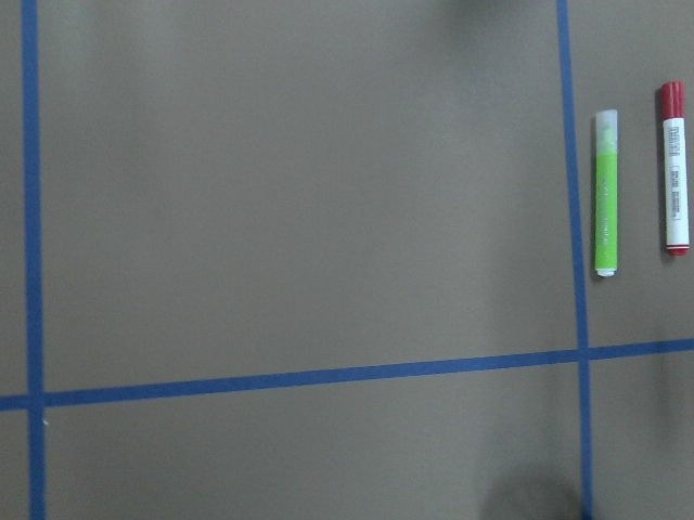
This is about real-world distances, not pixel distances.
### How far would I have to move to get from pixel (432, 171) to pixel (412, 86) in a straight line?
6.7 centimetres

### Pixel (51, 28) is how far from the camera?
33.9 centimetres

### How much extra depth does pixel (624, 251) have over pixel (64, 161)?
7.7 centimetres

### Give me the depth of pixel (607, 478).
40.6 centimetres

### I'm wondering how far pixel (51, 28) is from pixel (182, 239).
16.7 centimetres

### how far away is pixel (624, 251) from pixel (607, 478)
18.5 centimetres

